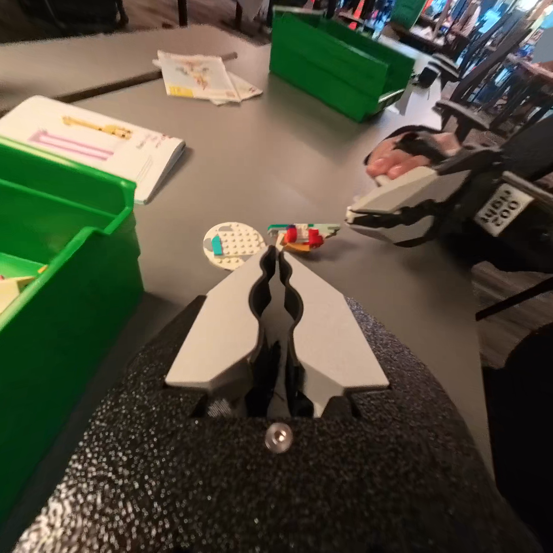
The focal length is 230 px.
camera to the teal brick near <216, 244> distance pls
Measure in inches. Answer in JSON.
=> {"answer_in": 9.0}
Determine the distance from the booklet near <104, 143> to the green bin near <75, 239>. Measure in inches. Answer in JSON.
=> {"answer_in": 9.7}
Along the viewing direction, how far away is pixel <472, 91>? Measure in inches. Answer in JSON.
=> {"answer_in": 146.5}
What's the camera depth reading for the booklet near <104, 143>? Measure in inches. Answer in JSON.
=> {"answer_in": 10.5}
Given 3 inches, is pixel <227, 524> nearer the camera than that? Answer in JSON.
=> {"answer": true}
